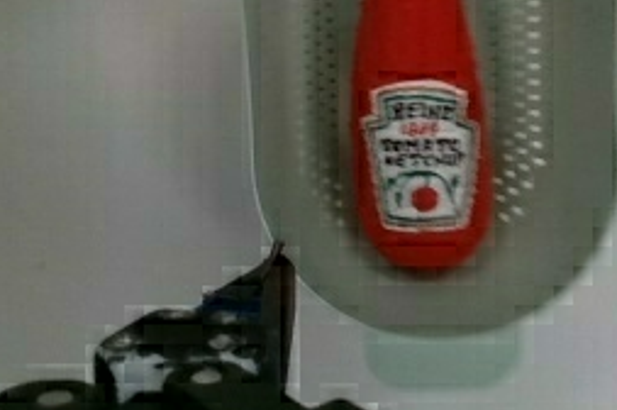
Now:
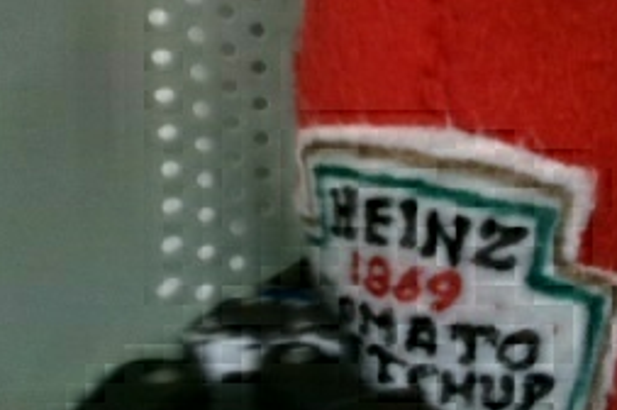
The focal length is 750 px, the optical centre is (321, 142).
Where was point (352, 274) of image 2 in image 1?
moved
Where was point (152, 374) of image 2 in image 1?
on the gripper
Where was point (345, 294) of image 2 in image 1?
moved
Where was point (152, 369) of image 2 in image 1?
on the gripper
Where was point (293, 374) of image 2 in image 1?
on the gripper
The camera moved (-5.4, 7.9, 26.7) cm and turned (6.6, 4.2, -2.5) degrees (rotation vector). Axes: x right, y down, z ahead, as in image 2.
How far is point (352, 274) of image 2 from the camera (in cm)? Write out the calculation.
In image 1: it moved, so can't triangulate
Depth ≈ 12.3 cm
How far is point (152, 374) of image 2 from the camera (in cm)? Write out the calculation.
In image 1: it moves with the camera, so can't triangulate
Depth ≈ 10.2 cm
